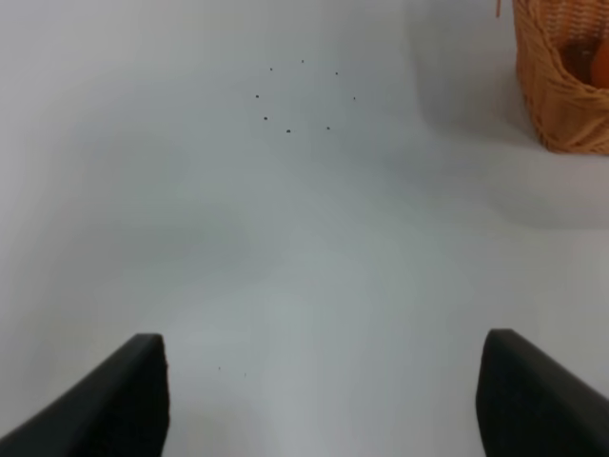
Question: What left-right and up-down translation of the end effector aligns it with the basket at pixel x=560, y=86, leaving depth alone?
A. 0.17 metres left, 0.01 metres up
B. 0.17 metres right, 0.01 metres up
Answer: B

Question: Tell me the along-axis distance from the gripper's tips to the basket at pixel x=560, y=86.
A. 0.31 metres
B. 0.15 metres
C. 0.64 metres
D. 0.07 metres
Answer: A

